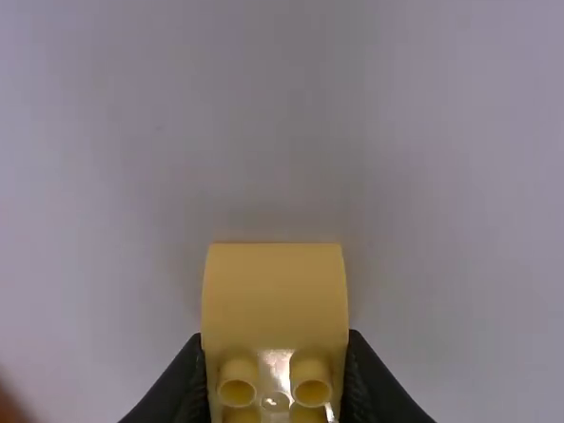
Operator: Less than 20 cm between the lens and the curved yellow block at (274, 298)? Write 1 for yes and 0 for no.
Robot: 1
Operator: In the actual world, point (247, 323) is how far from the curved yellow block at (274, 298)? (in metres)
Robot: Roughly 0.008 m.
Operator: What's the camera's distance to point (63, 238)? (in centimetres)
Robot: Roughly 9.2 cm.
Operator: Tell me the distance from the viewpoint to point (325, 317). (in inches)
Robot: 3.1 in.
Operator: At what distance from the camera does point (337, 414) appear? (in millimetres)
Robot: About 83 mm.
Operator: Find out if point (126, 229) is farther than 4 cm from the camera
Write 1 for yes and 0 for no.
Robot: 1
